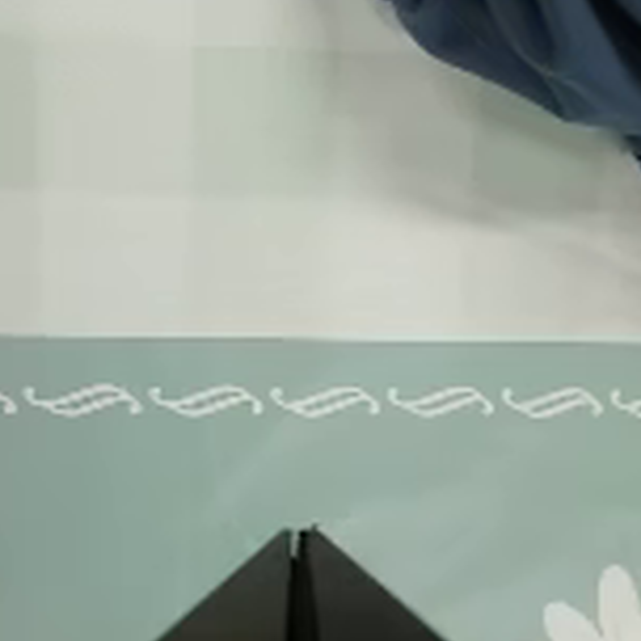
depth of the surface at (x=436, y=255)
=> The depth is 301 millimeters.
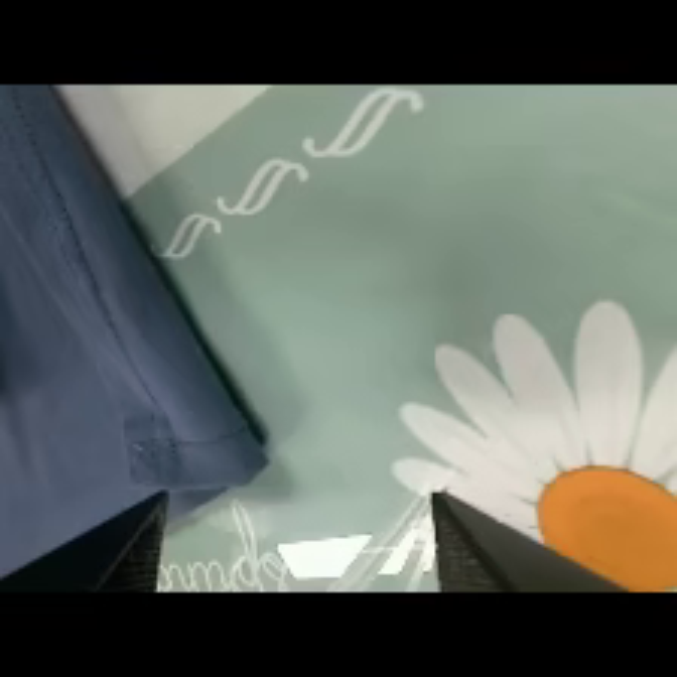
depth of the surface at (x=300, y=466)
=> The depth is 248 millimeters.
